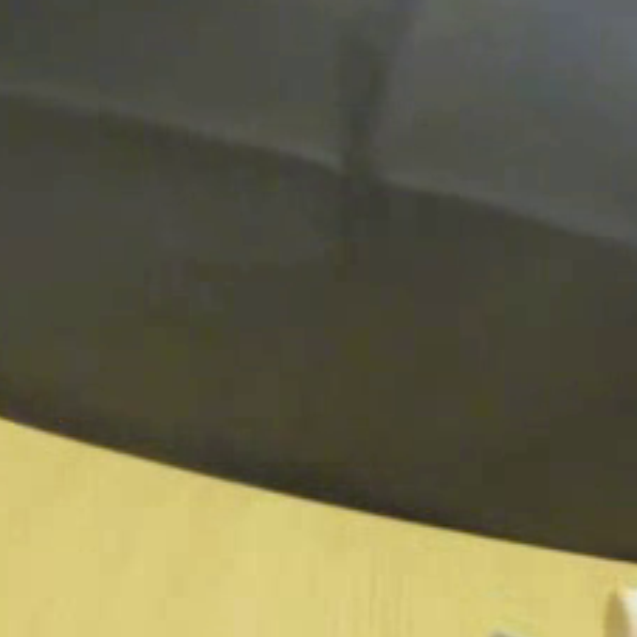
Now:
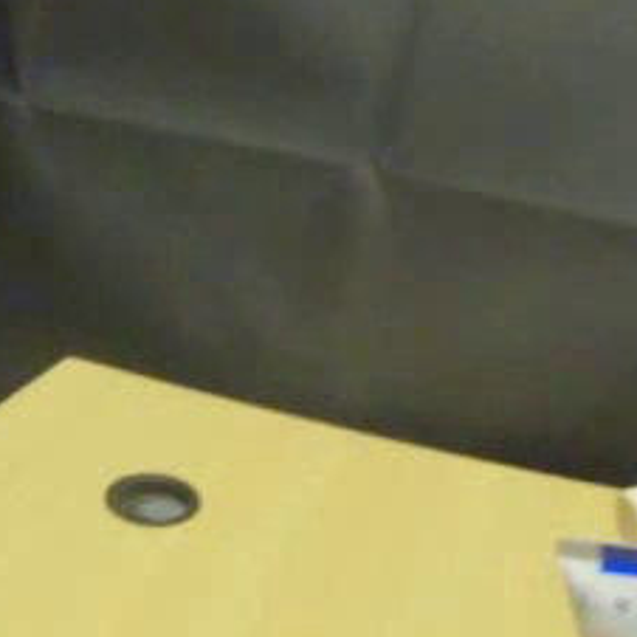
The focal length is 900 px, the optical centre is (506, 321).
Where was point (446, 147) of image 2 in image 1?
out of view
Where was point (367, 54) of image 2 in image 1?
out of view
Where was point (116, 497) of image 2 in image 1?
out of view
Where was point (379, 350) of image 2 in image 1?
out of view
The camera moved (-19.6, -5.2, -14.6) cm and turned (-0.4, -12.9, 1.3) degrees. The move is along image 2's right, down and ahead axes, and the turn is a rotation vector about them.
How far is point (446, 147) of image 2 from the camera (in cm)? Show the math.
In image 1: out of view, so can't triangulate
Estimated depth ≈ 76.1 cm
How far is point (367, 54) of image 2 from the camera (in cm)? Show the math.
In image 1: out of view, so can't triangulate
Estimated depth ≈ 75.4 cm
